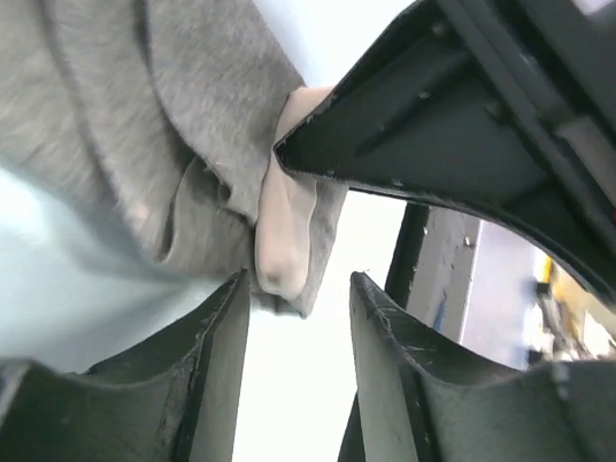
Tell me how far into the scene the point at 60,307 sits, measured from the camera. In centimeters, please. 11.2 centimeters
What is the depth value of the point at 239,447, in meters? 0.168 meters
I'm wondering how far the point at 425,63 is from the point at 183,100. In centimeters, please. 7.4 centimeters
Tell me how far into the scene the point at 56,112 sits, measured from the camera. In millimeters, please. 101 millimeters
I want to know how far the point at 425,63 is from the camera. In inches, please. 5.4 inches
